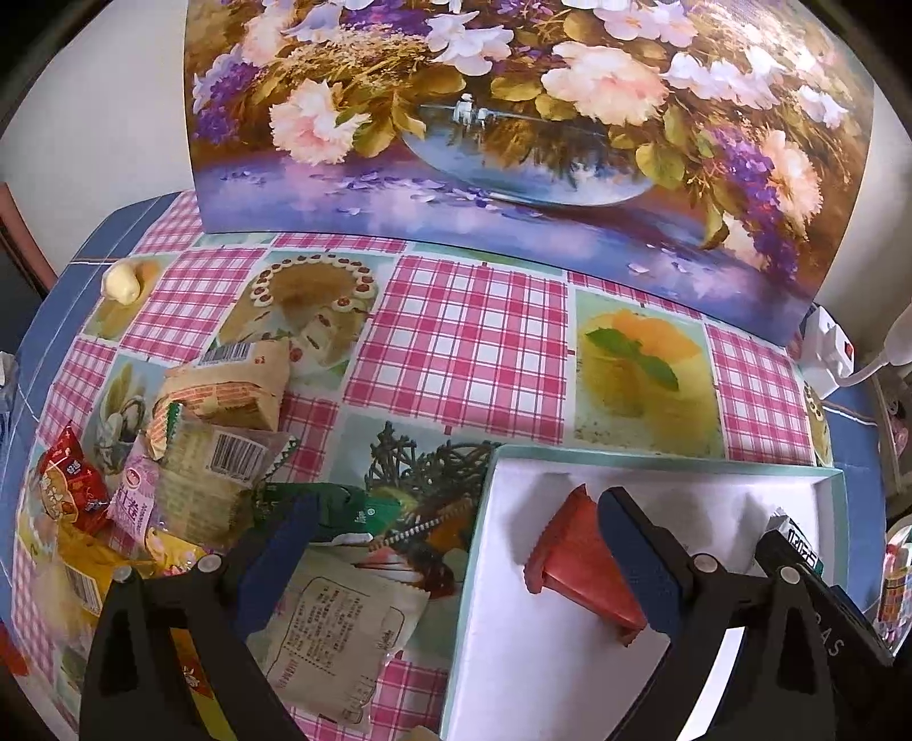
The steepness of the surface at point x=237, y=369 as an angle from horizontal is 20 degrees.
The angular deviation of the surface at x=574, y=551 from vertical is 88 degrees.
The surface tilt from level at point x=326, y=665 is 4 degrees.
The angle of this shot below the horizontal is 60 degrees.
